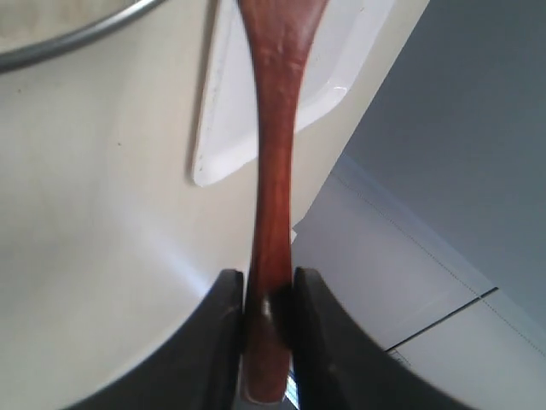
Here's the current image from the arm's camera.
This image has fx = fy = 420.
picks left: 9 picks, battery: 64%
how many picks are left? There are 9 picks left.
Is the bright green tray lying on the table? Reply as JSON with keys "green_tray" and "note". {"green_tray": false, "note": "the tray on the table is white, not green"}
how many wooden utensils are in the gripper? just one
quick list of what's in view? reddish-brown wooden utensil, white tray, curved metal rim, pale tabletop, black gripper fingers
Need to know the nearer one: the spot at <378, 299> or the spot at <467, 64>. I'd say the spot at <467, 64>.
